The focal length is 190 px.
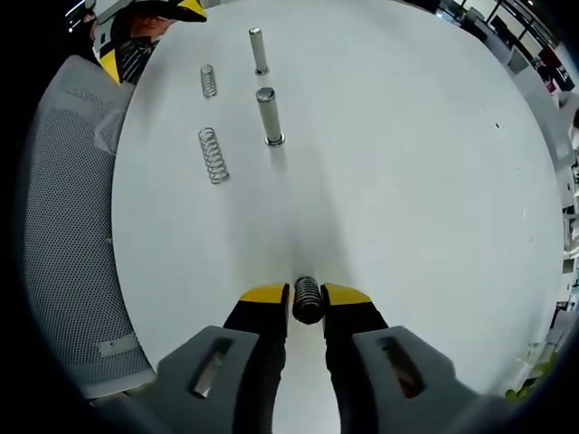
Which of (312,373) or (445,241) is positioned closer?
(312,373)

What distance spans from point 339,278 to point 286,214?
6.1 centimetres

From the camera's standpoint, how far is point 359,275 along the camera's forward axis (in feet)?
0.43

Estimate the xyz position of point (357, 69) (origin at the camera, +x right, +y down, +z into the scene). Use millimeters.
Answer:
(79, -183, 189)

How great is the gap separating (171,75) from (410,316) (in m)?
0.41

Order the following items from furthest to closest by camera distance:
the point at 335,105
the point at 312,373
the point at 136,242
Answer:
the point at 335,105
the point at 136,242
the point at 312,373

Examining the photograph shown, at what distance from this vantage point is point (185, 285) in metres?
0.13

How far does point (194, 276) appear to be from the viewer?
128mm

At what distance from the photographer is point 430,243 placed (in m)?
0.14

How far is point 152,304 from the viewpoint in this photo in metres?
0.12

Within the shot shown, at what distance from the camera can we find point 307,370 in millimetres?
111

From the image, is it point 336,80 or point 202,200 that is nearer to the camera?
point 202,200

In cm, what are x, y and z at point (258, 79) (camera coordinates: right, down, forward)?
(-4.3, -15.0, 17.9)

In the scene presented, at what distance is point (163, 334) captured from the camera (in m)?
0.11

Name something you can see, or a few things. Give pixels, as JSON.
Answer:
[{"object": "held spring", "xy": [308, 292]}]

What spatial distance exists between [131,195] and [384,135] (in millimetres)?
263

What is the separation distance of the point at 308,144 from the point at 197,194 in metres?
0.10

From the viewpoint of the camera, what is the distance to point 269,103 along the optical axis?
0.333ft
